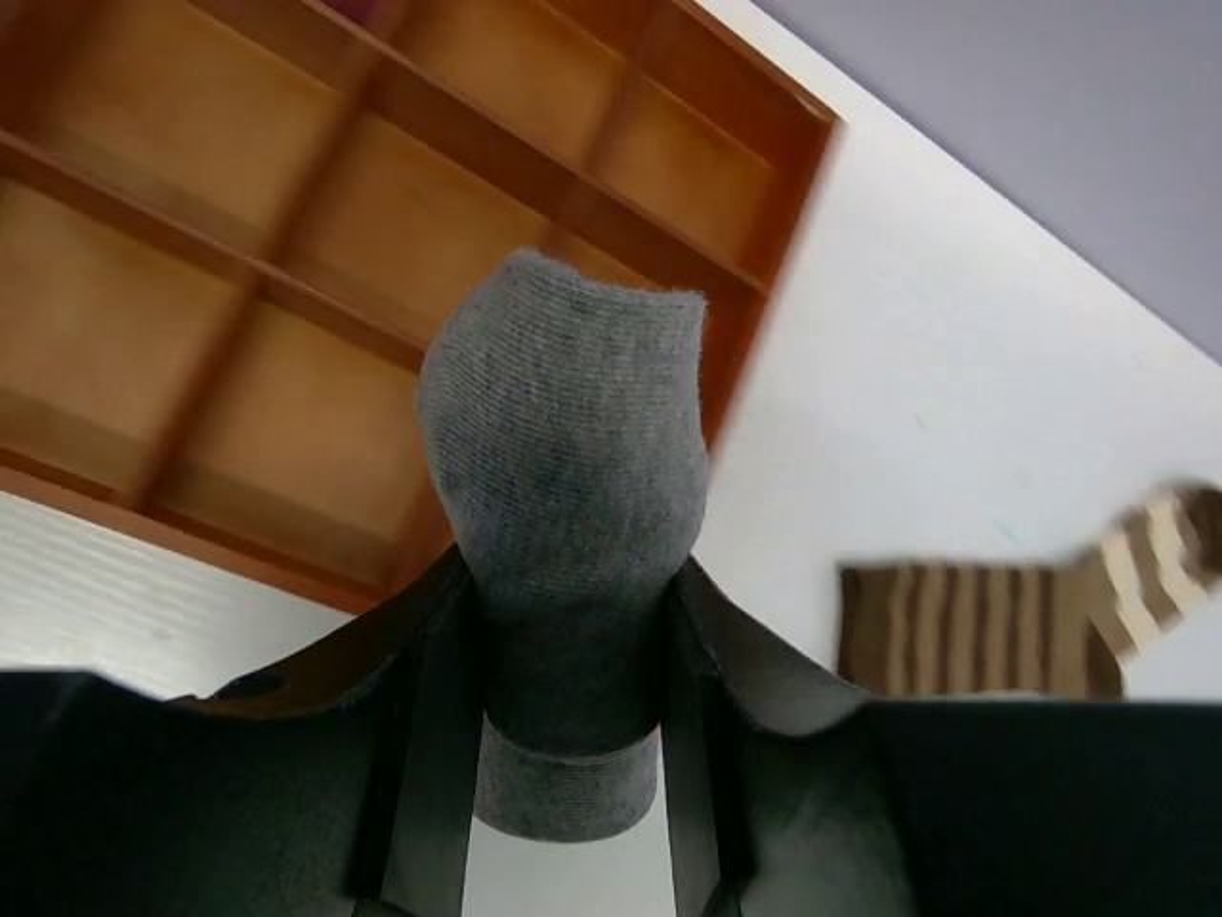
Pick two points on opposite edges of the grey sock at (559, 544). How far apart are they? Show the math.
Real size ~ 3.5 cm
Edge pixels: (460, 547), (693, 542)
Size in the image = sqrt((693 - 460)**2 + (547 - 542)**2) = 233 px
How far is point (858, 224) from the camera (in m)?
0.379
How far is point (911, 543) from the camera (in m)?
0.391
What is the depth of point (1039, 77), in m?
0.335
